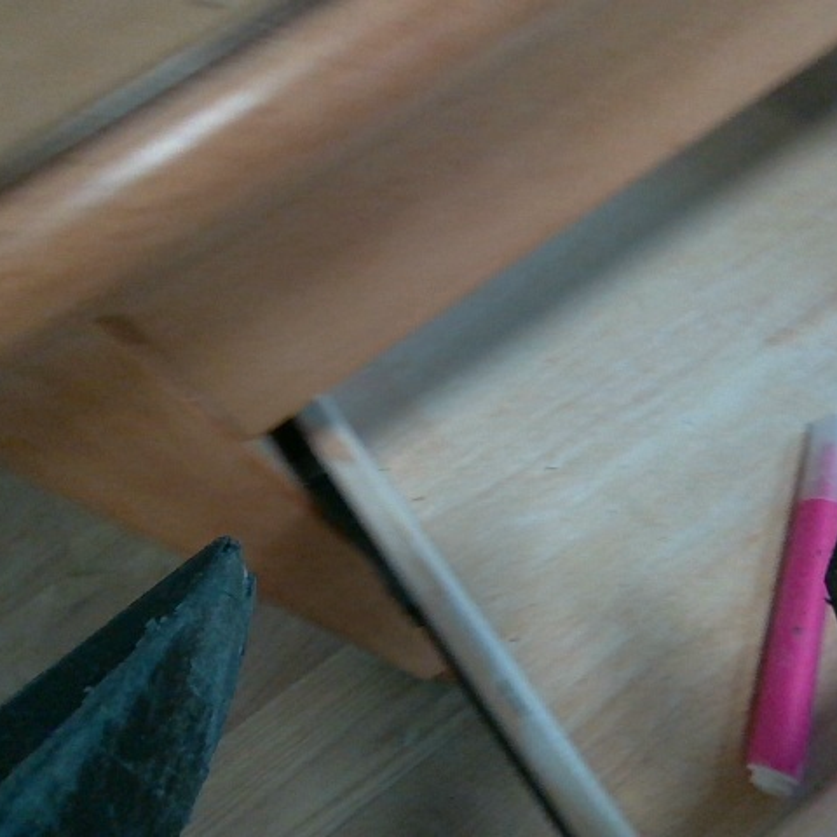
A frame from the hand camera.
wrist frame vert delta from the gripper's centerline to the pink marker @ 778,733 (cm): 12 down
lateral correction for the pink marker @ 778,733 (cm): 9 to the right
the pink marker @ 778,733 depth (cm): 21
